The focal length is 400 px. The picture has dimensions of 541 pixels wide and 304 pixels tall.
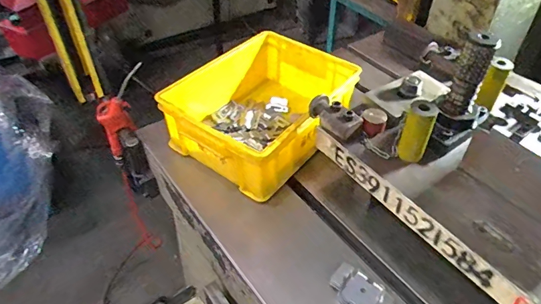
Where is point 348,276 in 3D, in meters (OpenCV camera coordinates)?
(0.118, 0.187, 0.604)

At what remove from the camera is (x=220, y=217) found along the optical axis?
78.9 cm

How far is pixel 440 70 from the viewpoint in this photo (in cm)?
82.5

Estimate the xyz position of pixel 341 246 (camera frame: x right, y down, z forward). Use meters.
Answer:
(0.111, 0.146, 0.626)

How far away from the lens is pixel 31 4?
1.68 meters

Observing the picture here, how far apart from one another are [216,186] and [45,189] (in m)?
1.40

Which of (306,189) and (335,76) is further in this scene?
(335,76)

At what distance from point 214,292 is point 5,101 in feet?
4.15

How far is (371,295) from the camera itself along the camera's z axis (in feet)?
1.94

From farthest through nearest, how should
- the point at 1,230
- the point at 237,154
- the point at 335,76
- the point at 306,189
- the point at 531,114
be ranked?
the point at 1,230 > the point at 335,76 > the point at 306,189 > the point at 237,154 > the point at 531,114

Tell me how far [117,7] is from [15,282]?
1.41 meters

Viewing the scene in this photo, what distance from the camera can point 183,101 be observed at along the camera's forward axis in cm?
77.6

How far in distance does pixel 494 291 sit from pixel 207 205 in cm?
51.8

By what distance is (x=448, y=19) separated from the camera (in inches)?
41.01

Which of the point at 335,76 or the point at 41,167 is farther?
the point at 41,167

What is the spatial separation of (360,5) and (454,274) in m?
1.36

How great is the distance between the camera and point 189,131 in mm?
732

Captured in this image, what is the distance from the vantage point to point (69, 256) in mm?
1843

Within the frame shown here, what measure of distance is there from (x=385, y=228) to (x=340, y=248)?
0.350 ft

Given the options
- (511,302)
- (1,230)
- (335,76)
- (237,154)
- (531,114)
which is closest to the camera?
(511,302)

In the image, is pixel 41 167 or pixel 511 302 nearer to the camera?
pixel 511 302

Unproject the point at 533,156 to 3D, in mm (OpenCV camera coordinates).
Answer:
(348, 6, 513)

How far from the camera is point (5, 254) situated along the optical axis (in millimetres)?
1792
